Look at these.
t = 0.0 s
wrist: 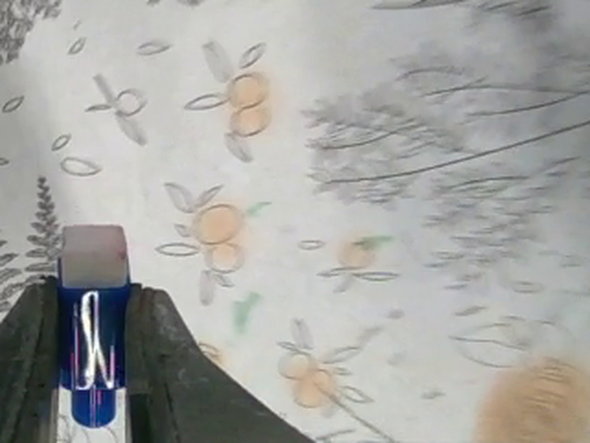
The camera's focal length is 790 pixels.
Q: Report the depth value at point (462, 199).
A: around 24.2 cm
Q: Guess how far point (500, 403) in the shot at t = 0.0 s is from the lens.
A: around 26.8 cm
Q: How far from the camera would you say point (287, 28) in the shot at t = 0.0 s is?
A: around 20.8 cm
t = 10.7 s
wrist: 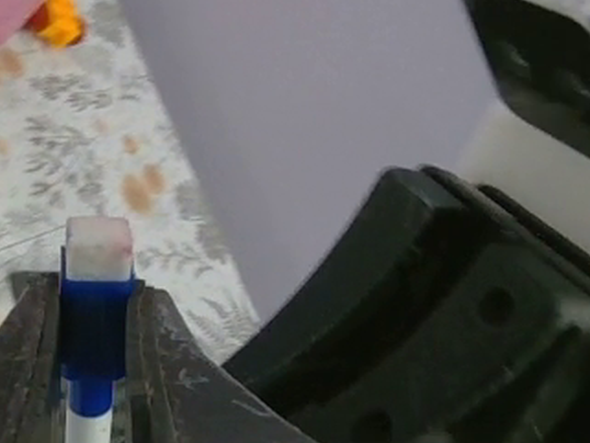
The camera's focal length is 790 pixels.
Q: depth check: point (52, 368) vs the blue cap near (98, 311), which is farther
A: the blue cap near (98, 311)
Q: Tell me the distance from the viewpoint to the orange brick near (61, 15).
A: around 64.5 cm
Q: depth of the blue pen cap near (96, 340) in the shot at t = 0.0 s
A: around 12.9 cm
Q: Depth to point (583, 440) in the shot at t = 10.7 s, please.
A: around 16.8 cm
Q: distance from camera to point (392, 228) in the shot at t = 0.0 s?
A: around 23.6 cm
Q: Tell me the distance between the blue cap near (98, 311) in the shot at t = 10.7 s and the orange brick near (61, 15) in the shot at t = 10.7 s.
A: around 57.5 cm
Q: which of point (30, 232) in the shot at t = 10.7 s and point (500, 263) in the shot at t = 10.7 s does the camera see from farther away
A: point (30, 232) in the shot at t = 10.7 s
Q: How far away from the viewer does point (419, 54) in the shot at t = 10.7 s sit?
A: around 75.5 cm
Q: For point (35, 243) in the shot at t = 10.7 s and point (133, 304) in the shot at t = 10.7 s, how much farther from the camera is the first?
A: around 42.3 cm
